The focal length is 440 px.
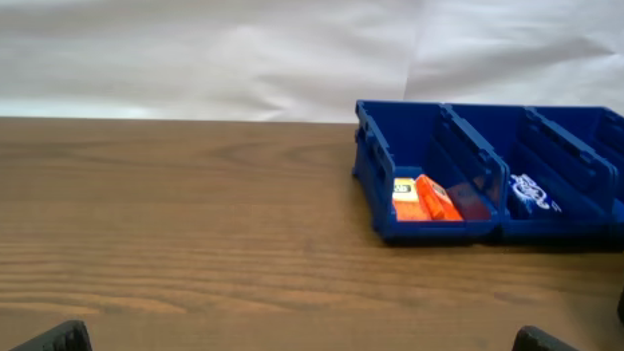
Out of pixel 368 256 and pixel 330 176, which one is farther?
pixel 330 176

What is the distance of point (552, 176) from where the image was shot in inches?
17.77

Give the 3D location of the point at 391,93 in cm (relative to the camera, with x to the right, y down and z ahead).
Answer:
(11.0, -11.4, 61.5)

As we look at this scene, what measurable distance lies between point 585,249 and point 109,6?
60.1 centimetres

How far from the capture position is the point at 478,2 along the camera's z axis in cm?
55.9

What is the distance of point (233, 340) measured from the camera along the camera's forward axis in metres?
0.296

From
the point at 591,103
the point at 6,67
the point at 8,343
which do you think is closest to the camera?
the point at 8,343

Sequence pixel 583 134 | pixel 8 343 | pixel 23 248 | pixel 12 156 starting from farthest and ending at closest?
1. pixel 583 134
2. pixel 12 156
3. pixel 23 248
4. pixel 8 343

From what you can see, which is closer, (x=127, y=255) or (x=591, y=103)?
(x=127, y=255)

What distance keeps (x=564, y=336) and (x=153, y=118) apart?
54.3 cm

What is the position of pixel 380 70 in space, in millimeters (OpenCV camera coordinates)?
(92, -142, 597)

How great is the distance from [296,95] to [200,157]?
0.169m

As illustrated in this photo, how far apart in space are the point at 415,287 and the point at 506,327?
0.235 ft

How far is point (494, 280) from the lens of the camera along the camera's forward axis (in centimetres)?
37.2

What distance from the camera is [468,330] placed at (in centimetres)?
32.2

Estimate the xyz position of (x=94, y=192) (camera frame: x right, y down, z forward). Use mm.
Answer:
(-228, 18, 442)

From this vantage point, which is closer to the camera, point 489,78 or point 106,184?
point 106,184

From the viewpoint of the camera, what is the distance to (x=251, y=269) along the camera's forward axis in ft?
1.182

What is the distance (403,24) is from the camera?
566 millimetres

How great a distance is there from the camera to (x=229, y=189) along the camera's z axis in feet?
1.530

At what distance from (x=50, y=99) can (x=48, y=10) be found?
12.1 centimetres

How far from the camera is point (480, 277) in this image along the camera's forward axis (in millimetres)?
372

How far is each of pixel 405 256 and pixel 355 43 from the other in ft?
1.010
